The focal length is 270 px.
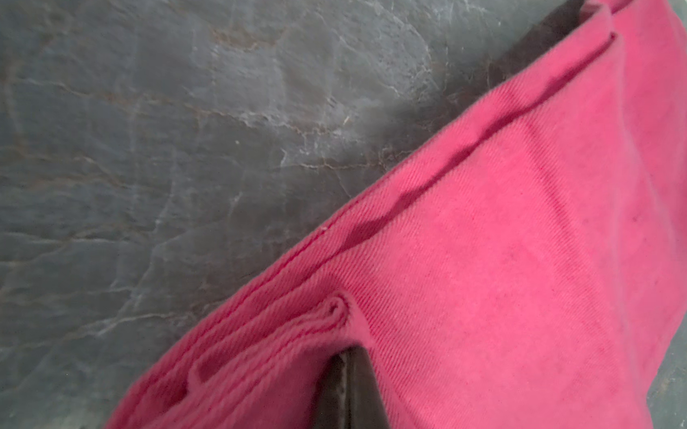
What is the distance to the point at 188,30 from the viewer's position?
0.091 metres

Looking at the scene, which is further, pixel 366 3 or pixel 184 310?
pixel 366 3

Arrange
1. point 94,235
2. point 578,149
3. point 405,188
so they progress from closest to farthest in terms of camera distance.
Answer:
point 94,235 < point 405,188 < point 578,149

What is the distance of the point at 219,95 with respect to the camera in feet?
0.310

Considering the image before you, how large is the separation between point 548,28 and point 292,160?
18.8 centimetres

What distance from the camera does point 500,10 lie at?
153 mm

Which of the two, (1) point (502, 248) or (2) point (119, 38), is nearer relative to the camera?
(2) point (119, 38)

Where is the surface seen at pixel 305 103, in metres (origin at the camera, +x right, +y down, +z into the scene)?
(-0.014, -0.041, 0.106)

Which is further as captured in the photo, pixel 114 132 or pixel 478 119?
pixel 478 119

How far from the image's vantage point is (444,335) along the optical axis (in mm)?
106

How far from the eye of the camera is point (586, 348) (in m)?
0.138

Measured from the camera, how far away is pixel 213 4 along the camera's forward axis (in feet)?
0.310

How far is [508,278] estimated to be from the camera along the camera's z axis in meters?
0.118

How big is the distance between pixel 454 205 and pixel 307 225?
5.9 cm

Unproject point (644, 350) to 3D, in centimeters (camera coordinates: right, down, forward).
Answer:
(19.1, 8.1, 16.9)

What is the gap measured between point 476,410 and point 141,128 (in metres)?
0.158

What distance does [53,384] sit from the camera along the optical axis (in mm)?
76

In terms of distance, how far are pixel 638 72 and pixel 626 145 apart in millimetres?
63

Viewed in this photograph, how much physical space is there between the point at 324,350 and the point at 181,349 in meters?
0.042

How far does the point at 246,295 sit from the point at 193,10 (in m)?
0.091

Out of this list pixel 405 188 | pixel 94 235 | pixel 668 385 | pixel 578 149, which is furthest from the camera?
pixel 668 385

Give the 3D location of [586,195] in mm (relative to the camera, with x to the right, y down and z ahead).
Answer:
(123, -9, 135)

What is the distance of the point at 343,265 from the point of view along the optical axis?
3.74 inches
